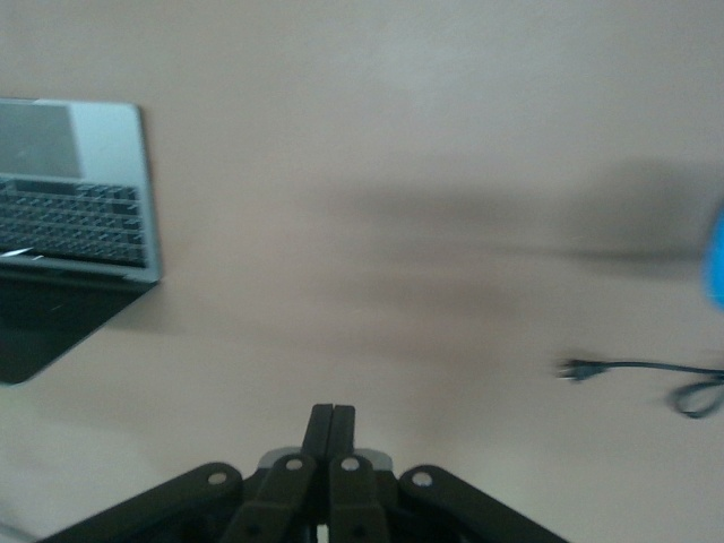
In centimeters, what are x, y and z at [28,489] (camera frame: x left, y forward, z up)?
(59.0, 76.3, -37.9)

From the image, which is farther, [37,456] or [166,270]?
[37,456]

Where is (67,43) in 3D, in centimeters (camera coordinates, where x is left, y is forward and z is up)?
(32.8, 47.8, 25.3)

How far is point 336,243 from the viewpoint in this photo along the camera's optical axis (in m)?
0.506

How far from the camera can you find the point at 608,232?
1.478ft

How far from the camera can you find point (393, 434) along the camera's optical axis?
0.587m

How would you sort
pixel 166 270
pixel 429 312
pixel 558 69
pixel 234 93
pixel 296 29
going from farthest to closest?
pixel 166 270, pixel 429 312, pixel 234 93, pixel 296 29, pixel 558 69

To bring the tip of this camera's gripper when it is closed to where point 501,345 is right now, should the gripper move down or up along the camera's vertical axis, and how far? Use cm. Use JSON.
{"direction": "down", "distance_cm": 2.6}

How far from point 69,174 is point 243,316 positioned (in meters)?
0.269

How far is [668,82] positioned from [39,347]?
2.110 feet

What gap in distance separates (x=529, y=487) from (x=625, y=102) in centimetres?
47.9

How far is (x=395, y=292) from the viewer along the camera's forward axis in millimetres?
514

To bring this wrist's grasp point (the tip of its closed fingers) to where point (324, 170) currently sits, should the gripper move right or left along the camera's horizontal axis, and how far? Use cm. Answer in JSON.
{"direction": "left", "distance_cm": 3.4}

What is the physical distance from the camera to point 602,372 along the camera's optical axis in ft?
1.658

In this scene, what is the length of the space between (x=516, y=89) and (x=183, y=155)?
0.365m

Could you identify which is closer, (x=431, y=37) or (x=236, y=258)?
(x=431, y=37)

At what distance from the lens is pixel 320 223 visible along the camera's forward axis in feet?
1.642

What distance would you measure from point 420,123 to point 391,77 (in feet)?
0.174

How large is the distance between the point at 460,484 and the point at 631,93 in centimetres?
43.3

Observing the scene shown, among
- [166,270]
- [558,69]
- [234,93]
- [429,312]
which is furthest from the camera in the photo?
[166,270]

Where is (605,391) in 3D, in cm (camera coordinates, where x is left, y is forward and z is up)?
(-28.5, 51.3, -14.0)

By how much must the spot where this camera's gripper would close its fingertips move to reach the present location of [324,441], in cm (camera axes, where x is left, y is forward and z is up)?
(0.1, -3.2, 0.9)

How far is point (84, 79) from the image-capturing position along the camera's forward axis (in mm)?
488

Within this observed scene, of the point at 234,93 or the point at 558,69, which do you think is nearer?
the point at 558,69

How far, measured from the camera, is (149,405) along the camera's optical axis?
25.34 inches

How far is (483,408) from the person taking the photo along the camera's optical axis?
54.9 cm

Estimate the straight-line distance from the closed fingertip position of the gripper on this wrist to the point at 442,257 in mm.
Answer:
349
